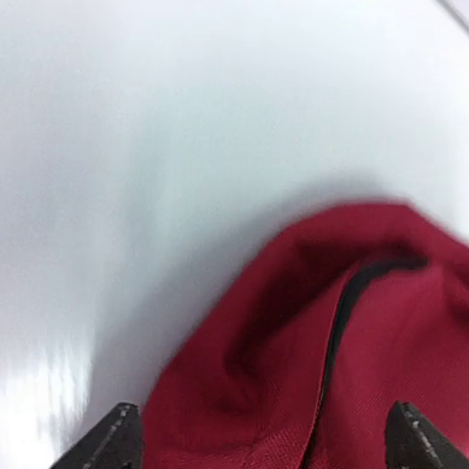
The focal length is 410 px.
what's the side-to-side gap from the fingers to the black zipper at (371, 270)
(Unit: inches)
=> 1.8 inches right
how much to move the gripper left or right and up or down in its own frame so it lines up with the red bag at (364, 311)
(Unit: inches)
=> 1.6 inches right and 1.0 inches down
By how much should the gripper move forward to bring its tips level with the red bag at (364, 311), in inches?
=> 2.9 inches
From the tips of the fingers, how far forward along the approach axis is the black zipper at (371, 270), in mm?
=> 92 millimetres
